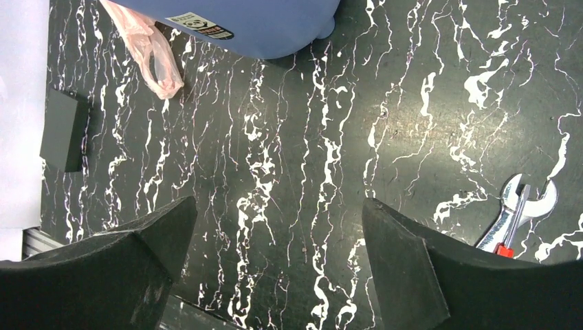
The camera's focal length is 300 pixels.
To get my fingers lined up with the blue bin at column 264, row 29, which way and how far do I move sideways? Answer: left by 0.7 inches
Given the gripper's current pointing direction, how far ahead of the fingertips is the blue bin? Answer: 8.5 inches
